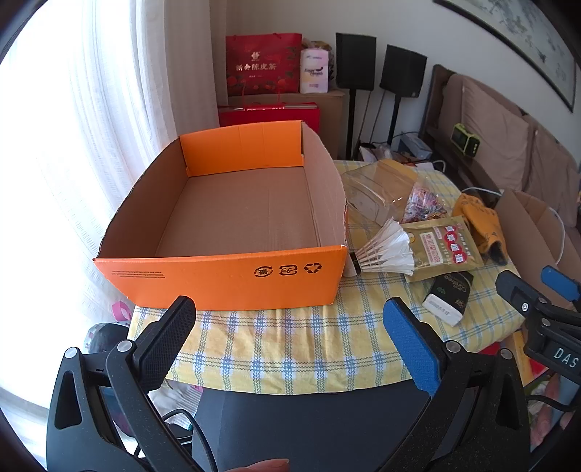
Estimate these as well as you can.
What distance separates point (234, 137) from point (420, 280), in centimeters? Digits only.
36.9
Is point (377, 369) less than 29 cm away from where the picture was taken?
yep
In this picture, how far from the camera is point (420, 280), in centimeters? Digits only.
22.6
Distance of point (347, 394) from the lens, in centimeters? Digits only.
16.9
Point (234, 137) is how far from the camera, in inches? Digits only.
14.5
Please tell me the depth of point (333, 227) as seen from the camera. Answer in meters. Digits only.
0.234
